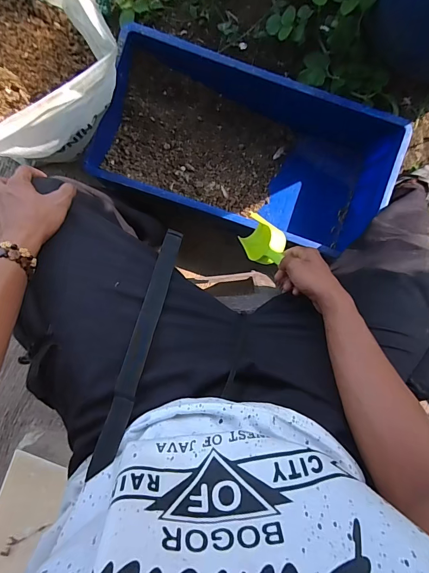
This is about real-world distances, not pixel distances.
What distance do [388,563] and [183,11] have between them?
114.9 cm

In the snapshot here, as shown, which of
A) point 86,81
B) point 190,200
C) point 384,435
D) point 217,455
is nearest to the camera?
point 217,455

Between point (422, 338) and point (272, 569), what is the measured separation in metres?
0.39

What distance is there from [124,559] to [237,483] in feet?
0.33

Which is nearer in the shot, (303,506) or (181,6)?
(303,506)

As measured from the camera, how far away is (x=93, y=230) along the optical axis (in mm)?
472

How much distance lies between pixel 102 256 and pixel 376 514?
386 mm

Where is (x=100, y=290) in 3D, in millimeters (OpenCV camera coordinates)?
(-140, 4, 426)

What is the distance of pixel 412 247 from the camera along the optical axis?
579mm

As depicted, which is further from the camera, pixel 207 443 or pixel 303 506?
pixel 207 443

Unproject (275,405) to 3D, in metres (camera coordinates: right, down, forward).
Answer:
(0.065, 0.127, 0.370)

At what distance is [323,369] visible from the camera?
0.43m

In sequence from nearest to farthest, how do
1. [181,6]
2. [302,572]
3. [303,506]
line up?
1. [302,572]
2. [303,506]
3. [181,6]

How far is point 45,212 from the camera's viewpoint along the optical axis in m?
0.43

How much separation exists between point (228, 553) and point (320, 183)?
90.1cm

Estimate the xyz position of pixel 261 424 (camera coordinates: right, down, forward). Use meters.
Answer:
(0.048, 0.140, 0.352)

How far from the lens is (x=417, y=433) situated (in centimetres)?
33.0

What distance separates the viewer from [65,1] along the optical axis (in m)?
0.52

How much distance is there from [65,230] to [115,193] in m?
0.42

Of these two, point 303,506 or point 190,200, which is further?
point 190,200

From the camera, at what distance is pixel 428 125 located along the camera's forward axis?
93.2 cm

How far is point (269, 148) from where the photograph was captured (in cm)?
92.1

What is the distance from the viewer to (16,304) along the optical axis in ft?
1.26
